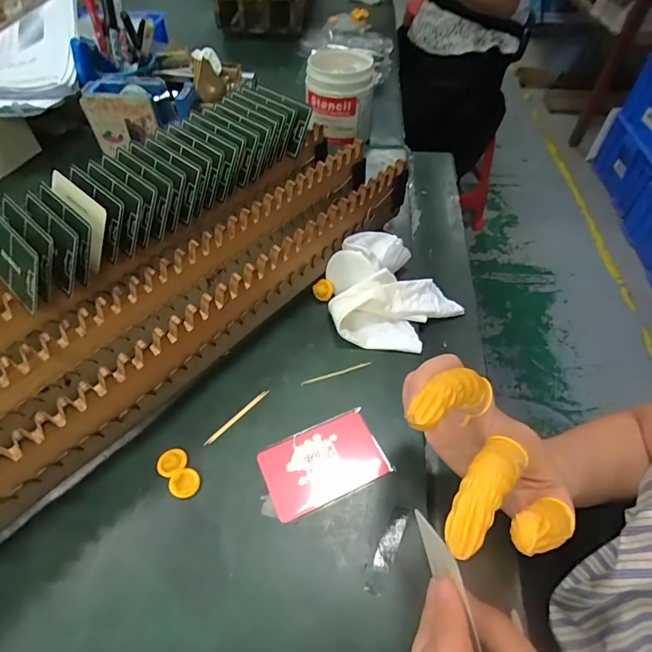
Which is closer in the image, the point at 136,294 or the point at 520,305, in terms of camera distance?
the point at 136,294

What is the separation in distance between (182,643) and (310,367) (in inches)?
8.02

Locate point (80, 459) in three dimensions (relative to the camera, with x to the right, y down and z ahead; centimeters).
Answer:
(-16.6, 9.0, 28.4)

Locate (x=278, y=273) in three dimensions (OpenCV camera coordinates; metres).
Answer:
(-0.040, -0.044, 0.355)

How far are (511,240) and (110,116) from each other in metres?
1.426

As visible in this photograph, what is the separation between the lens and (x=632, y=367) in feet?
4.116

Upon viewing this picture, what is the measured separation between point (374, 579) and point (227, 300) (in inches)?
8.53

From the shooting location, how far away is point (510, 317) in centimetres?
136.6

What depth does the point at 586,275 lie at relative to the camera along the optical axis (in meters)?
1.452

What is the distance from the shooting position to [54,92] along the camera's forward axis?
53.0 centimetres

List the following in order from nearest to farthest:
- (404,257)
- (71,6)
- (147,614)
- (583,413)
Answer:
(147,614), (404,257), (71,6), (583,413)

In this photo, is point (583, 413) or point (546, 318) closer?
point (583, 413)

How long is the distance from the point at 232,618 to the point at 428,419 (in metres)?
0.183

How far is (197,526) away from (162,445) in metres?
0.068

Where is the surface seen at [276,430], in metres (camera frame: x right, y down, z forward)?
(-0.039, 0.082, 0.329)

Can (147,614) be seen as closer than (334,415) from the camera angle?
Yes

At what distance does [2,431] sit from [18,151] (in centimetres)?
42.2

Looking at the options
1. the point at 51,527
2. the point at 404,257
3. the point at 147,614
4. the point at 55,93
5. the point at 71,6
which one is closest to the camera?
the point at 147,614

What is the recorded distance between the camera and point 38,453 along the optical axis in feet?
0.850

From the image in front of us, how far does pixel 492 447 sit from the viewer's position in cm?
20.2

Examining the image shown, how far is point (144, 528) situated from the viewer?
0.285 metres

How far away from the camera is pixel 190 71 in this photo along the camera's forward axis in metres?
0.569

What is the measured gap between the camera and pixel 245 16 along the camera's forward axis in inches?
32.12
